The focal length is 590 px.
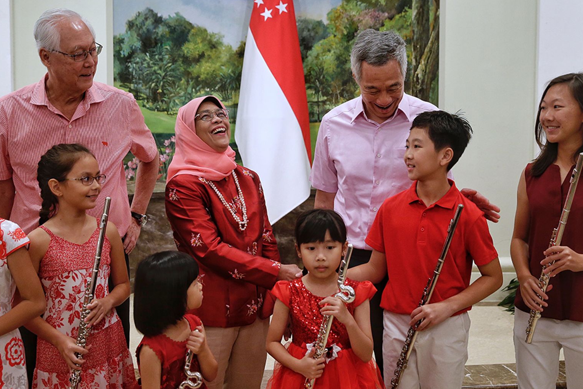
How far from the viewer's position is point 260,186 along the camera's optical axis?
2494 millimetres

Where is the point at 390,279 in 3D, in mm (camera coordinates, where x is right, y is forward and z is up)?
(378, 2293, -325)

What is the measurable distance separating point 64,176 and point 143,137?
56 centimetres

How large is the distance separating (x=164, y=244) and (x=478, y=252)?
354 centimetres

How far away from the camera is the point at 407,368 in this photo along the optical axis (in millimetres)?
2246

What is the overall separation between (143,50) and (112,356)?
3542 mm

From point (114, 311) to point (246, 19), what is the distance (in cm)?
369

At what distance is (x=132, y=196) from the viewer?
5.31 m

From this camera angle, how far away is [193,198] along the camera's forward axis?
7.44ft

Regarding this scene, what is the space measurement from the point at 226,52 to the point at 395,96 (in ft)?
10.3

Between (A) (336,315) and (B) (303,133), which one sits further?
(B) (303,133)

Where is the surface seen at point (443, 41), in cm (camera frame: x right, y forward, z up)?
(133, 518, 133)

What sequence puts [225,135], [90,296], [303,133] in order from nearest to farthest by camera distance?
[90,296]
[225,135]
[303,133]

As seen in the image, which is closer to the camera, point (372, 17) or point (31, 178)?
point (31, 178)

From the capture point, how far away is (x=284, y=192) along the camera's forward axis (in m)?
4.89

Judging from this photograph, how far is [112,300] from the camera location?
2.11 meters

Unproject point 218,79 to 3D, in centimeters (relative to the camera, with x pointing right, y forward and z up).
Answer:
(-65, 527, 103)

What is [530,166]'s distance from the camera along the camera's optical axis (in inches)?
96.6

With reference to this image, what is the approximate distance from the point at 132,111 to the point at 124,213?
0.43 m

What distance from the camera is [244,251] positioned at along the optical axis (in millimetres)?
2327

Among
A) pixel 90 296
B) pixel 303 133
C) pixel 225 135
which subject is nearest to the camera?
pixel 90 296

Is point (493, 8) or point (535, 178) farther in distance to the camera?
point (493, 8)

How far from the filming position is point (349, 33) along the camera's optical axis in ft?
17.5
